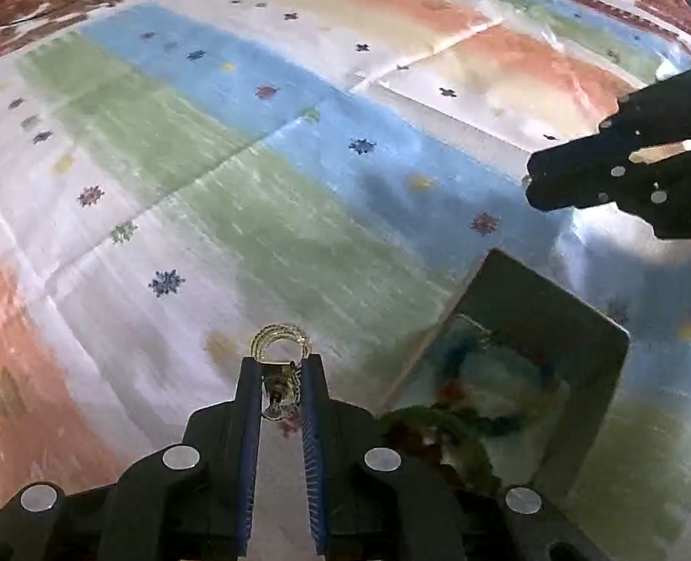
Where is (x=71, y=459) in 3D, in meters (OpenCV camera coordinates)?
(-0.147, 0.102, 0.206)

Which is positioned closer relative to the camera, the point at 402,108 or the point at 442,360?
the point at 442,360

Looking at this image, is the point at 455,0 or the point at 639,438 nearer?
the point at 639,438

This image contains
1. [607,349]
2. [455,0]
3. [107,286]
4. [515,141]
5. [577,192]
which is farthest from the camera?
[455,0]

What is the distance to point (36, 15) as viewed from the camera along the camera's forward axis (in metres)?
0.550

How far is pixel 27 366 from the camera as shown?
23.5 centimetres

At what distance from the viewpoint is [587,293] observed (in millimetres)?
286

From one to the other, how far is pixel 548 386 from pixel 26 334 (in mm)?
328

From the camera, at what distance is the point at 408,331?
276 mm

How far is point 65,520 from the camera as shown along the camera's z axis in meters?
0.059

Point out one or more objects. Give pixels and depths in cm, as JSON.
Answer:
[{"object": "gold earring", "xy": [279, 347], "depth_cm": 12.9}, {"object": "dark open jewelry box", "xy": [531, 307], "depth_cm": 22.8}]

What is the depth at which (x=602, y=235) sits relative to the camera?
31.2 cm

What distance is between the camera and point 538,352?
0.245 meters

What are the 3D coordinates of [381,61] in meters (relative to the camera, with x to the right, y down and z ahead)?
(0.045, -0.236, 0.456)

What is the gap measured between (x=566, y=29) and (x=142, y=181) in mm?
662

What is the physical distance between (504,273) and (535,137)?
0.228 meters

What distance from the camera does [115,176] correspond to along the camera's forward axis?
13.17 inches

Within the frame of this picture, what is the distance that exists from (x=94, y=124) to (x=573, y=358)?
43.7 cm
